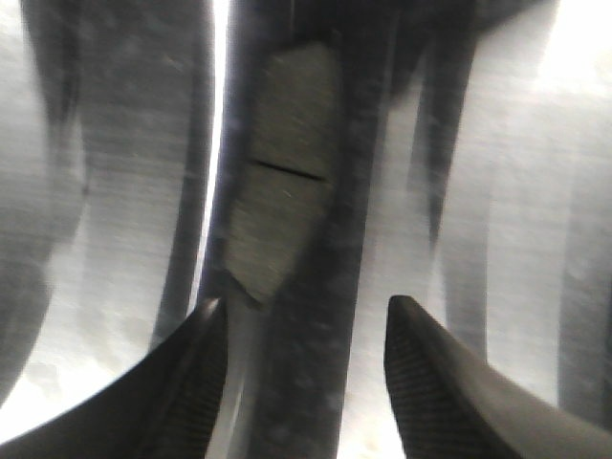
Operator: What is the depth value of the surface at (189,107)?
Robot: Approximately 201 millimetres
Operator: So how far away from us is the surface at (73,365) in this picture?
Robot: Approximately 226 millimetres
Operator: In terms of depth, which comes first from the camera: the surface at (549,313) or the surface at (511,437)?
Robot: The surface at (511,437)
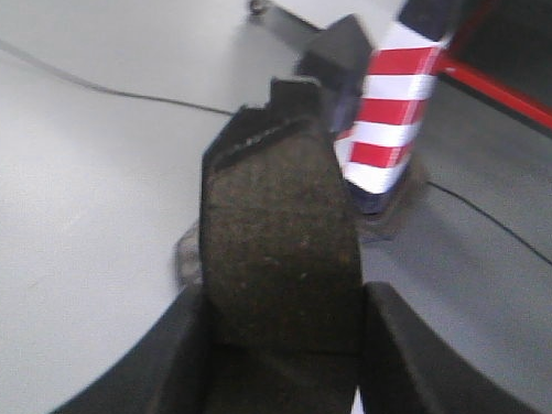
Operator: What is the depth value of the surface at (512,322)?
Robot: Approximately 1353 millimetres
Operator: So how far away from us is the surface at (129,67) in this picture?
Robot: Approximately 1649 millimetres
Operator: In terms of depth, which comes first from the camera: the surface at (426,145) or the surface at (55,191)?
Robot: The surface at (55,191)
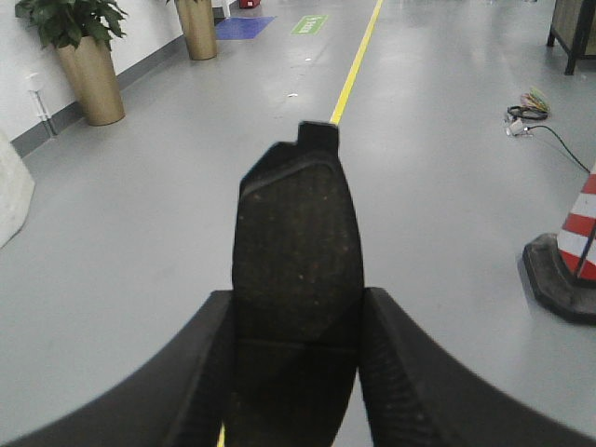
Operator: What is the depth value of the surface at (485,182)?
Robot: Approximately 2049 millimetres
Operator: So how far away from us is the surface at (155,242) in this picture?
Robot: Approximately 1861 millimetres
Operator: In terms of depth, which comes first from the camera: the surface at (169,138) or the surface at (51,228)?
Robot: The surface at (51,228)
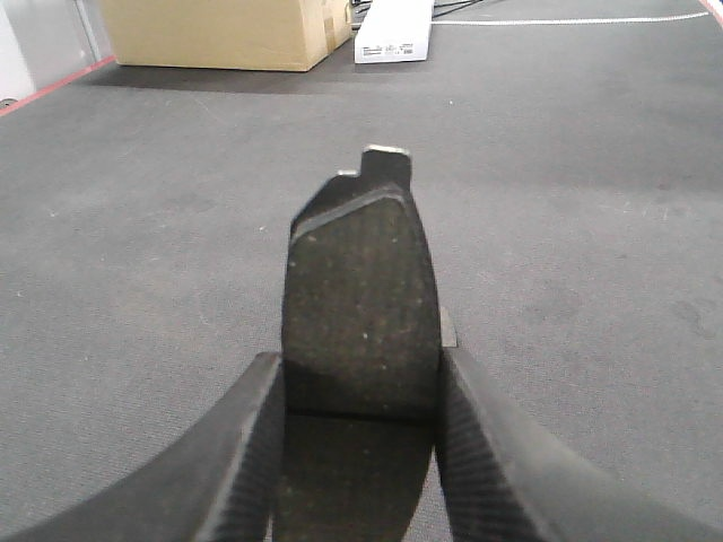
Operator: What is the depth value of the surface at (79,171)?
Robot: Approximately 796 millimetres
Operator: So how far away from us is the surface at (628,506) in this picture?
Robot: Approximately 68 millimetres
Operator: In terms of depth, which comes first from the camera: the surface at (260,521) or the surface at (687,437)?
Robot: The surface at (260,521)
